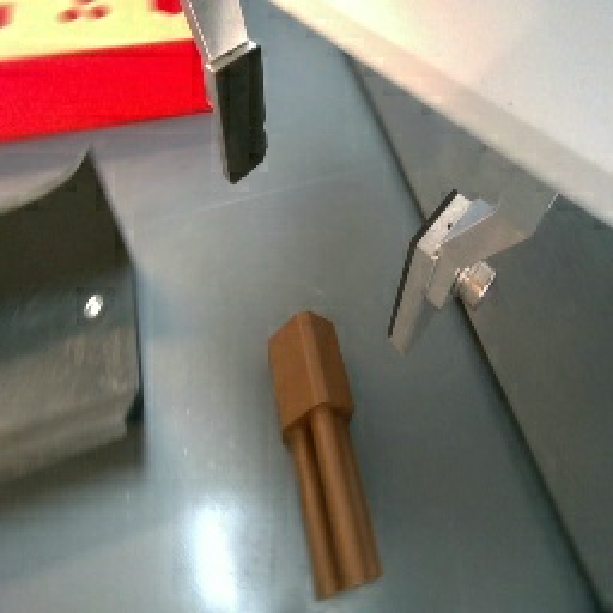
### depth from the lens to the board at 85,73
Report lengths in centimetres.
27.7

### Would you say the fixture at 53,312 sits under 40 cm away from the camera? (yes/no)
yes

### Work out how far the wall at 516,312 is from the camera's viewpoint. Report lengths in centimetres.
22.0

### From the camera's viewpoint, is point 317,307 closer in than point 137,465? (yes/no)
no

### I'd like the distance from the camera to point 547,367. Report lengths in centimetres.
20.5

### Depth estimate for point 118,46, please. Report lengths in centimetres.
27.2

